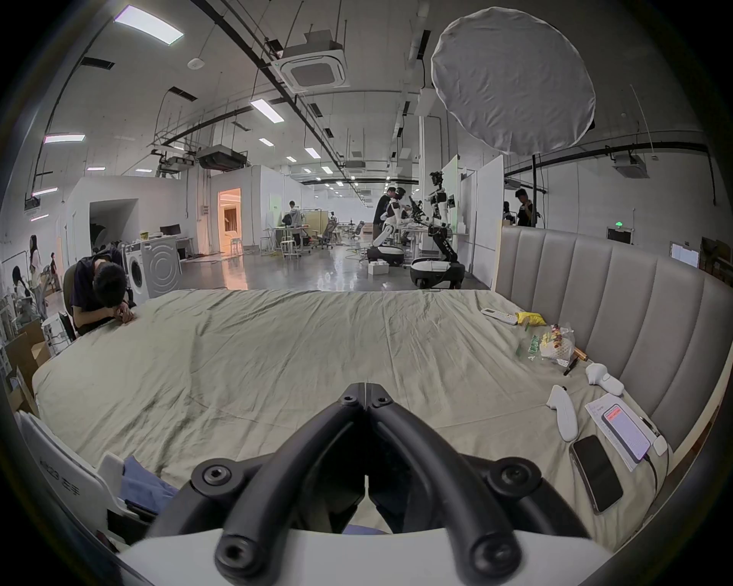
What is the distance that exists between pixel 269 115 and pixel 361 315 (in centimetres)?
514.1

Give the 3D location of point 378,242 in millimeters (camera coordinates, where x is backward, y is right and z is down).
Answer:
(-4076, 232, -974)

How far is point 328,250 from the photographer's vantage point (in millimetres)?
6204

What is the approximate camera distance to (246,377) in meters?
0.416

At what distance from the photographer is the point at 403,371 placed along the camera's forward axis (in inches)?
18.36

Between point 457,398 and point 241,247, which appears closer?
point 457,398

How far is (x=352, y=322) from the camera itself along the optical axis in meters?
0.714

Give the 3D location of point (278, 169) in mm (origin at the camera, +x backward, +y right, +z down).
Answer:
(-6680, -3231, -4526)

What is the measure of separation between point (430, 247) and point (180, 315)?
5011mm

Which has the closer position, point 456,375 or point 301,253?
point 456,375

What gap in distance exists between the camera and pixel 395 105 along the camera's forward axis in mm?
4762

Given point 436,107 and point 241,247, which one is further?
point 241,247

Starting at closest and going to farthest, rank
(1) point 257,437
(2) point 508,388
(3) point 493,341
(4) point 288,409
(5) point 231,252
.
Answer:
(1) point 257,437 → (4) point 288,409 → (2) point 508,388 → (3) point 493,341 → (5) point 231,252

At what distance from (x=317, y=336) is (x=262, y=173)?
24.344ft

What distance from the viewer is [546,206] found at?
5.476 m

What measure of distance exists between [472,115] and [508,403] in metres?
1.269

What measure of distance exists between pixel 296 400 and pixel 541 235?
0.956 metres

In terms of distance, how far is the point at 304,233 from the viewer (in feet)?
20.652

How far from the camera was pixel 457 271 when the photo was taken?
2561 mm

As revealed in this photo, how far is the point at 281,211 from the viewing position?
698.5 centimetres

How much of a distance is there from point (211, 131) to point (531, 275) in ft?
28.669

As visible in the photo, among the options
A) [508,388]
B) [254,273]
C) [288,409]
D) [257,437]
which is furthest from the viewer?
[254,273]

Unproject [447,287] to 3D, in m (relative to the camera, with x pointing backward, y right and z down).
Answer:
(-2.633, 1.027, -0.073)
